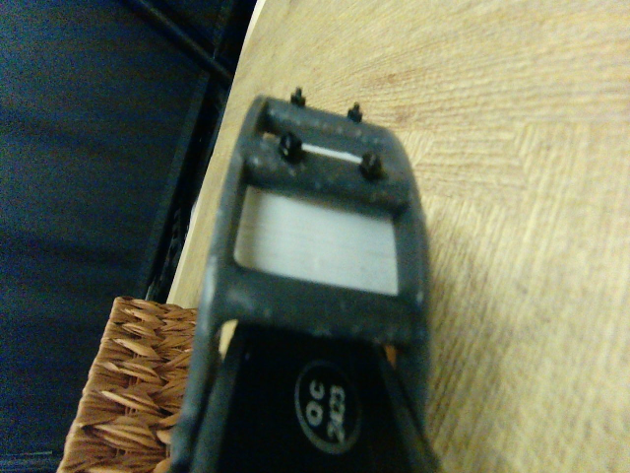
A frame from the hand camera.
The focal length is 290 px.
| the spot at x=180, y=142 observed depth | 724 mm. |
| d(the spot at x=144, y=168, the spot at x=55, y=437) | 600 mm. |
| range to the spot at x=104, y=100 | 636 mm. |
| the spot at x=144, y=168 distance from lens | 685 mm. |
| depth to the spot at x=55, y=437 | 592 mm. |
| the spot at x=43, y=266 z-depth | 594 mm. |
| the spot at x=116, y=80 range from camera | 643 mm. |
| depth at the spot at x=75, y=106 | 612 mm. |
